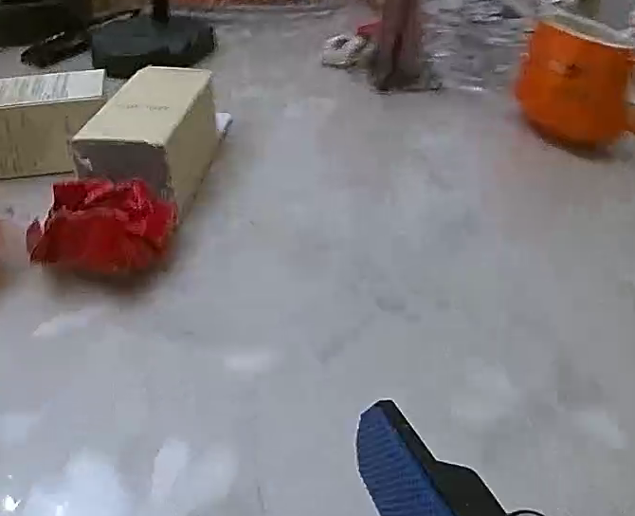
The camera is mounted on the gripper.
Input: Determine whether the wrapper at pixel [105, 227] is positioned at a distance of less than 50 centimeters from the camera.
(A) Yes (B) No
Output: (A) Yes
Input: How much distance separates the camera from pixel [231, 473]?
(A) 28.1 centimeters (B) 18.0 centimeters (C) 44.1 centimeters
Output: (B) 18.0 centimeters
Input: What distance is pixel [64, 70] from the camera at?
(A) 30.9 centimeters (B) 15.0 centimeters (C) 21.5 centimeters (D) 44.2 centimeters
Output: (D) 44.2 centimeters
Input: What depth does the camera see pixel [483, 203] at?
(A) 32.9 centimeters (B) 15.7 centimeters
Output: (A) 32.9 centimeters
